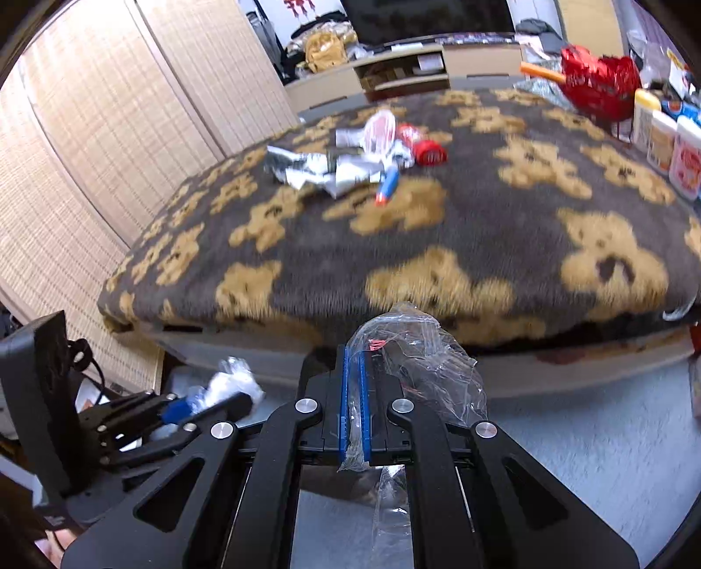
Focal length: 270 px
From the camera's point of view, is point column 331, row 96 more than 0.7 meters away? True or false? true
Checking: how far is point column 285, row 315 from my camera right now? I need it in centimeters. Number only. 22.8
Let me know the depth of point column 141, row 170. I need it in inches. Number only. 25.1
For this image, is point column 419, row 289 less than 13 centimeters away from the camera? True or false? false
